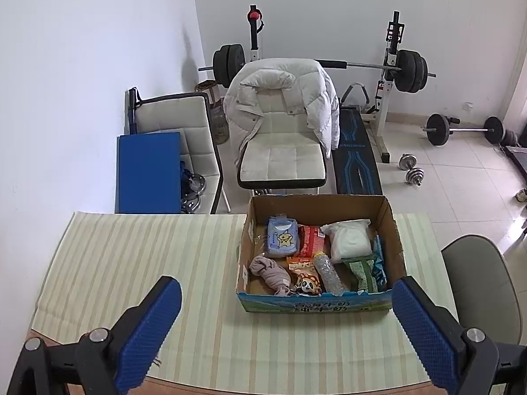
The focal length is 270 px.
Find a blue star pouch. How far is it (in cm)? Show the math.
Position in the image: (280, 238)
Edges: (266, 237), (298, 237)
Apparent size = 298 − 266 = 32 px
Physical size ≈ 7.7 cm
Distance = focal length × physical size / apparent size = 270 × 7.7 / 32 = 65.0 cm
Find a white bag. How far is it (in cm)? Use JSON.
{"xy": [349, 238], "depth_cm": 60.9}
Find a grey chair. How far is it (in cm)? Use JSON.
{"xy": [481, 289], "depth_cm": 49.1}
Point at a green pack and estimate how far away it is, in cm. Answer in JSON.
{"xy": [360, 273], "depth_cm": 55.2}
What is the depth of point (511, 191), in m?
1.761
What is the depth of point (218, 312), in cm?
57.2
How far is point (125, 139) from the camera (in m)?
1.061
